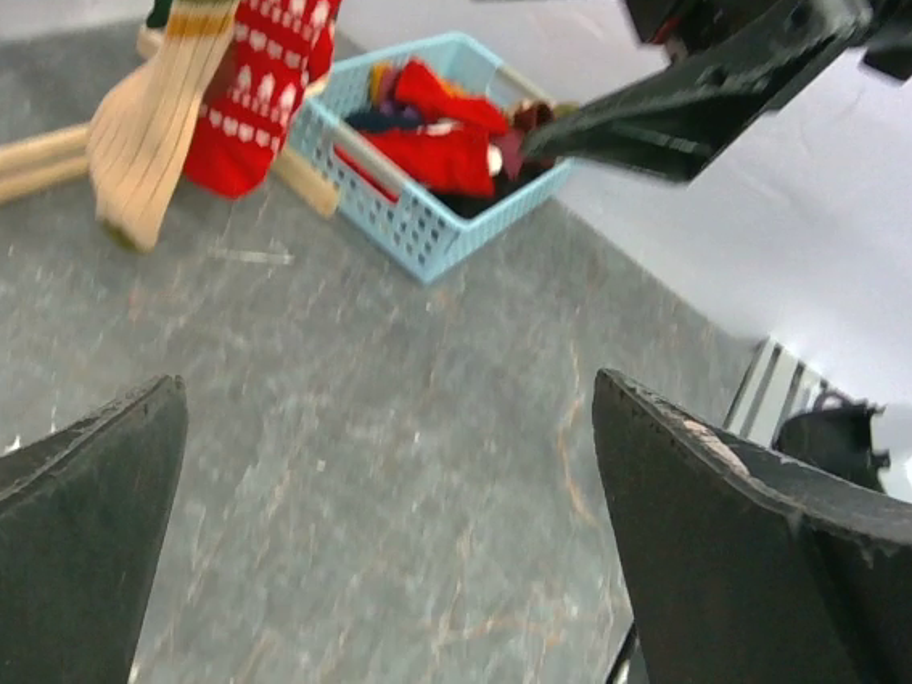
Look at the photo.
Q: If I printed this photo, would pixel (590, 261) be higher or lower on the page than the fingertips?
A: higher
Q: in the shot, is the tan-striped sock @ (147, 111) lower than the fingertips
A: no
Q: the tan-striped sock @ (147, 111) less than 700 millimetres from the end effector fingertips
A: yes
